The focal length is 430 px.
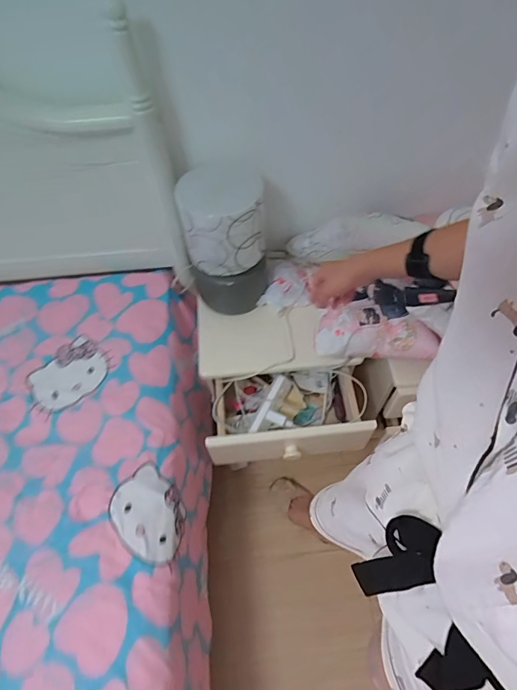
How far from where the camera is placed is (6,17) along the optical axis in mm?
554

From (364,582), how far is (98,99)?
0.974 metres

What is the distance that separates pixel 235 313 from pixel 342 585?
857mm

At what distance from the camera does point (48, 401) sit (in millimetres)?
1002

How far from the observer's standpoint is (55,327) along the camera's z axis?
1.137 metres

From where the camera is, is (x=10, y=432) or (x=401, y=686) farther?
(x=10, y=432)

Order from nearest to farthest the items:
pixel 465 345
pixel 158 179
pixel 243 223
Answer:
pixel 465 345, pixel 243 223, pixel 158 179

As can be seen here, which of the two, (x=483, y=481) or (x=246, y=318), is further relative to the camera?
(x=246, y=318)

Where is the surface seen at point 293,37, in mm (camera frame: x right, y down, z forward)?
(88, -777, 1070)

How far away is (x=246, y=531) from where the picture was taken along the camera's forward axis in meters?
1.312

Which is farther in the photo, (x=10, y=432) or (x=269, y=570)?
(x=269, y=570)

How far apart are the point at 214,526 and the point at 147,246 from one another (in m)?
0.940

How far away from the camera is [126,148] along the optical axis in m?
0.963

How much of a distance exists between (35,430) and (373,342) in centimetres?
81.0

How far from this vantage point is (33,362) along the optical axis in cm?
105.8

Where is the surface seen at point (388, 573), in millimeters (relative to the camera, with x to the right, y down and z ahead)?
(126, 222, 415)

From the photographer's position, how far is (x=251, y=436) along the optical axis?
1044 millimetres

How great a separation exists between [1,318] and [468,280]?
1.182 m

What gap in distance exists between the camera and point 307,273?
1.275 meters

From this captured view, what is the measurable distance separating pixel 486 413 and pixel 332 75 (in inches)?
52.52

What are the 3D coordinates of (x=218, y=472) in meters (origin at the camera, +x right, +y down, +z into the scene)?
(-0.133, 0.423, 1.411)

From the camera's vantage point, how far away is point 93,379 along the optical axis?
3.412 feet

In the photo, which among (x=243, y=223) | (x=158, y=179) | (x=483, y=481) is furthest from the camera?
(x=158, y=179)
